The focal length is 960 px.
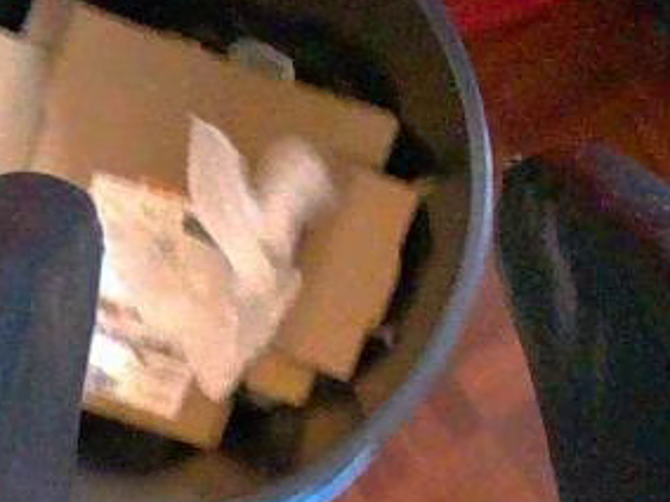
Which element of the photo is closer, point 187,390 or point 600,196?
point 600,196

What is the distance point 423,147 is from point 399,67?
3.9 cm

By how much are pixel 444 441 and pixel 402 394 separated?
255mm

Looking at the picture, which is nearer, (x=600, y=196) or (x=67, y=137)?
(x=600, y=196)

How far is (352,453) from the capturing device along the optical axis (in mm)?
414

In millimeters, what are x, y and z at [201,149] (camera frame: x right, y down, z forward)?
(-65, -48, 464)

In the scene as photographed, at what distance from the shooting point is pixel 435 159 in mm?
457

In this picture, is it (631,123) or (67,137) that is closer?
(67,137)

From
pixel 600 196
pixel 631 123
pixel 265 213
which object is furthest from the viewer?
pixel 631 123

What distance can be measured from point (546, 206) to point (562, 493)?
0.026 meters

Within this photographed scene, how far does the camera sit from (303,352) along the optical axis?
18.24 inches

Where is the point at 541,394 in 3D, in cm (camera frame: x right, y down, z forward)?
(2.0, 1.4, 9.0)

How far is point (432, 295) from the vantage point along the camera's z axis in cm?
43.9

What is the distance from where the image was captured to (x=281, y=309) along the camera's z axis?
46.1cm

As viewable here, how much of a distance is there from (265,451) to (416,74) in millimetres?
192

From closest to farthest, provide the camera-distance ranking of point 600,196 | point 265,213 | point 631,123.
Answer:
point 600,196 < point 265,213 < point 631,123

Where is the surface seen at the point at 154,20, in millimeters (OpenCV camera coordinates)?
(-90, -114, 480)

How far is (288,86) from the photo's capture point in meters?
0.475

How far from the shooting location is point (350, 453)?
1.357 feet

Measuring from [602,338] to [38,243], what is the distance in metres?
0.046

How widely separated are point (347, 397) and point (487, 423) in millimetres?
234

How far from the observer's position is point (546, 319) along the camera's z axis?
88 mm

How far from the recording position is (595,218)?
0.079 metres
